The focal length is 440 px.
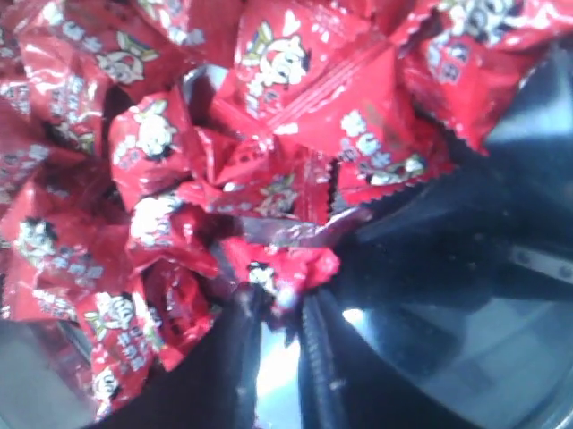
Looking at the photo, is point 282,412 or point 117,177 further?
point 282,412

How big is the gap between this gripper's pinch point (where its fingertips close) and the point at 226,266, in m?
0.030

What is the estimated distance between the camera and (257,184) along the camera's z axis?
110 mm

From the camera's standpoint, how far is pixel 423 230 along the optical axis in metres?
0.116

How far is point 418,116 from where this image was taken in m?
0.097

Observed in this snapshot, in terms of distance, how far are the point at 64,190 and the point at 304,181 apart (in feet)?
0.240

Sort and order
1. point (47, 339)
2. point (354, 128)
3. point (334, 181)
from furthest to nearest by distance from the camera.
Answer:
point (47, 339) → point (334, 181) → point (354, 128)

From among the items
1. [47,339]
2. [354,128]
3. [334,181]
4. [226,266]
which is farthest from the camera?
[47,339]

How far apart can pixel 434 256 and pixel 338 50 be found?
0.193ft

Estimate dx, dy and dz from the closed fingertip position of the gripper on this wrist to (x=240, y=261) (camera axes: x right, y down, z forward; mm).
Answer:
(-12, -14, 2)

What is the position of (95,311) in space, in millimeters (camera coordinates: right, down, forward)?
(-64, 39, 150)

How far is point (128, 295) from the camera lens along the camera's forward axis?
5.98 inches

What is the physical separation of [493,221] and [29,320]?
0.158m

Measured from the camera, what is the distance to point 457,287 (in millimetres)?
116

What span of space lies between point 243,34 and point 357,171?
0.042m

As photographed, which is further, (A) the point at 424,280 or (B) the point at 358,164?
(A) the point at 424,280

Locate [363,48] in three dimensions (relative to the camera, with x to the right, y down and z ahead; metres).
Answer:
(0.016, -0.031, 0.092)

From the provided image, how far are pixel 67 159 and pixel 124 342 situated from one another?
63 mm

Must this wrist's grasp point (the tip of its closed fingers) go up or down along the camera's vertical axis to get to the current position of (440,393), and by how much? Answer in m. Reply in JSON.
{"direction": "down", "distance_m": 0.024}

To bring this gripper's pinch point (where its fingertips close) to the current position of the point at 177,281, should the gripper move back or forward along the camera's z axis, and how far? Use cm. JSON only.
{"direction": "forward", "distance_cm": 2.3}

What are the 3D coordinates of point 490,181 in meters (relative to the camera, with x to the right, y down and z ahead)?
(0.049, -0.003, 0.106)

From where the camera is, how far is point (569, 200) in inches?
3.93

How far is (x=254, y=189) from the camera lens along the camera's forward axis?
110 mm

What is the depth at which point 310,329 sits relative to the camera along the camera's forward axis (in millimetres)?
91

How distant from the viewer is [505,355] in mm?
115

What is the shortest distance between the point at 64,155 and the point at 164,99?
1.42 inches

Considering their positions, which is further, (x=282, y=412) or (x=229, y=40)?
(x=282, y=412)
